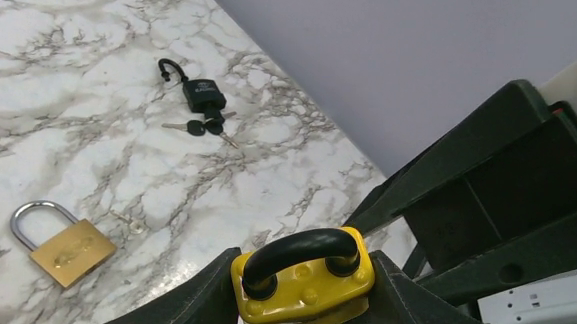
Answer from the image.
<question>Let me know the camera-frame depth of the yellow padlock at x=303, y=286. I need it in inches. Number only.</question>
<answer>4.6</answer>
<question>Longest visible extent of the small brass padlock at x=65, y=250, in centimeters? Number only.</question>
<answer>10.6</answer>
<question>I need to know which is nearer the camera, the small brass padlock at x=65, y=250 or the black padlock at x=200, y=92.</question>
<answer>small brass padlock</answer>
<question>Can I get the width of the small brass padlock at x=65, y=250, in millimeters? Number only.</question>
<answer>61</answer>
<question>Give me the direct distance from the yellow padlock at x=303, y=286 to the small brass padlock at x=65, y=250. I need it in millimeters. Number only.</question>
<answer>399</answer>
